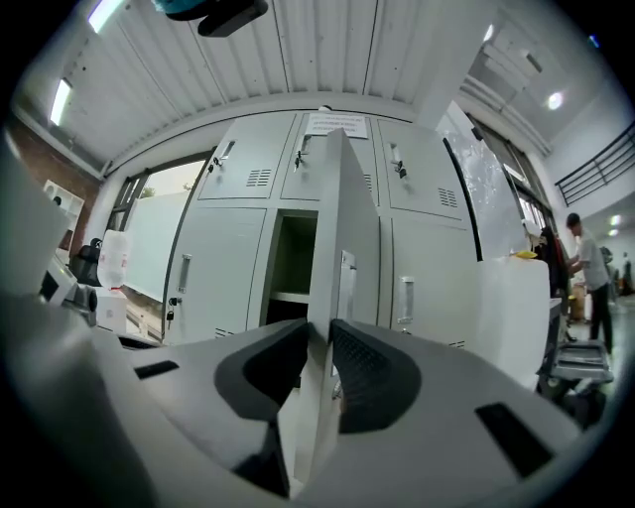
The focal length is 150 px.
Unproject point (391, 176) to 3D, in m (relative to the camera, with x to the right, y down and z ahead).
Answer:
(0.215, -0.222, 0.400)

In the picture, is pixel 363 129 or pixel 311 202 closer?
pixel 311 202

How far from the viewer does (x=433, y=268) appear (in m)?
0.33

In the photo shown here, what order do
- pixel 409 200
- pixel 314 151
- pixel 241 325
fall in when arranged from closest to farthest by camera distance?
pixel 241 325 → pixel 409 200 → pixel 314 151

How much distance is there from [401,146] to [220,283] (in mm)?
714

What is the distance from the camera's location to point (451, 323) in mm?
293

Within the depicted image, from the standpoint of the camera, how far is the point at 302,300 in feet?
1.12

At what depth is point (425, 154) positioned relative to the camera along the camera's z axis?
42.6 centimetres

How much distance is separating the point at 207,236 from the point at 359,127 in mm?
633

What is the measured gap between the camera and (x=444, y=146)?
0.44m

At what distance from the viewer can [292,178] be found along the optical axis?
1.330 ft

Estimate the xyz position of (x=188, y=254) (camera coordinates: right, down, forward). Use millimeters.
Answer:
(-387, 13, 358)

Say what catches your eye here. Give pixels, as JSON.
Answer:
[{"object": "person", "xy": [585, 263]}]

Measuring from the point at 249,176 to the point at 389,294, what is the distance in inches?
20.22

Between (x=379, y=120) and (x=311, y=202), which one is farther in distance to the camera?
(x=379, y=120)

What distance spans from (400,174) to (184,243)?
2.211 feet

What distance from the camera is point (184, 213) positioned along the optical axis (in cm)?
136.4

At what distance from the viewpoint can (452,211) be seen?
0.37 metres
